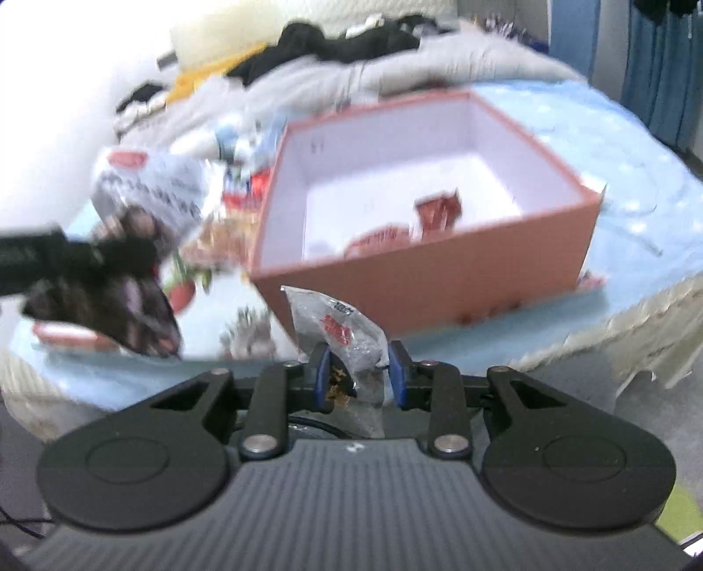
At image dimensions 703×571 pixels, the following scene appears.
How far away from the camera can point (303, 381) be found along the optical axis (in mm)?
91

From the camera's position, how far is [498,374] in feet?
0.28

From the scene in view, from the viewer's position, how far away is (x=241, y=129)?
65.5cm

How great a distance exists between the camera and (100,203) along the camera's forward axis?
0.16 metres

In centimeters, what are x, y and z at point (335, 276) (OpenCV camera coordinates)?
(-1.5, 0.3, 24.3)

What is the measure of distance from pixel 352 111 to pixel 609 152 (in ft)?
1.63

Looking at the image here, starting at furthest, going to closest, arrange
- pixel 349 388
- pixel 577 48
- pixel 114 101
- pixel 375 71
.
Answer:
1. pixel 114 101
2. pixel 577 48
3. pixel 375 71
4. pixel 349 388

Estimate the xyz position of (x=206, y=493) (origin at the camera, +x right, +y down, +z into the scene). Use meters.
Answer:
(-0.024, 0.036, 0.040)

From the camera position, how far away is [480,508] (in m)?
0.04

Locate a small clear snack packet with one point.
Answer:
(347, 338)

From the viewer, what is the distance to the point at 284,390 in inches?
3.12

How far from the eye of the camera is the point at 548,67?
0.67m

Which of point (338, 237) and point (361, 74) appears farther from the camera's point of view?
point (361, 74)

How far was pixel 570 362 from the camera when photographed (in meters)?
0.27

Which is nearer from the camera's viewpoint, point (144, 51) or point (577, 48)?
point (577, 48)

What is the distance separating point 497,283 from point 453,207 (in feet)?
0.52

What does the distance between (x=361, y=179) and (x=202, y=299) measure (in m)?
0.31

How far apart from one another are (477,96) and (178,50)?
2.12 metres
